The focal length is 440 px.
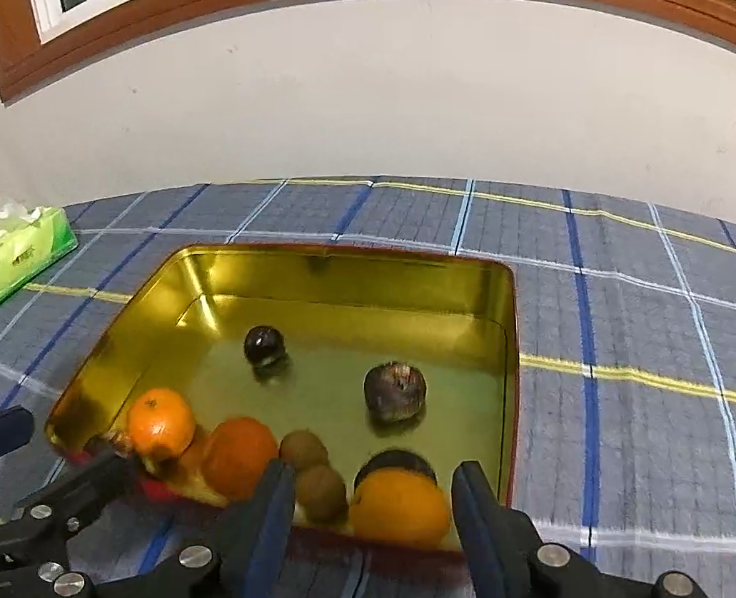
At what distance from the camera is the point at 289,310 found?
314mm

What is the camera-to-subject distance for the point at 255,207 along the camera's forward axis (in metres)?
0.458

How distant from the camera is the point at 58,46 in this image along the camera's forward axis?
1.735 ft

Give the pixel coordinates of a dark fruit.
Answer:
(395, 460)

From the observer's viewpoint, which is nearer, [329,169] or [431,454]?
[431,454]

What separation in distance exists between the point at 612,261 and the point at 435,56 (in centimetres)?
33.9

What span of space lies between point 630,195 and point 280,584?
0.619 metres

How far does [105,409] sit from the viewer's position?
0.237 m

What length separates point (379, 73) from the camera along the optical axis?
52.4 cm

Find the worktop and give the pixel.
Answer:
[695,375]

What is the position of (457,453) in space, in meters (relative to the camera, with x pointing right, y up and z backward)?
(0.047, -0.080, -0.217)

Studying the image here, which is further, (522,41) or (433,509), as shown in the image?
(522,41)

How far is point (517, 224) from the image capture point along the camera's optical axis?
0.390 m

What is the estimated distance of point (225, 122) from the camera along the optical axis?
608 millimetres

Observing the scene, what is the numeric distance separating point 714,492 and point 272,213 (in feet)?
1.448

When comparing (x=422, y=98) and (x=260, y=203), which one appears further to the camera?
(x=422, y=98)

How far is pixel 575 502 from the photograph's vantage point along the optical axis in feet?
0.611

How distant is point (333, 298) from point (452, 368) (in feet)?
0.330

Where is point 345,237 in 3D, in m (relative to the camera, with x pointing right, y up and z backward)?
(-0.020, 0.055, -0.389)
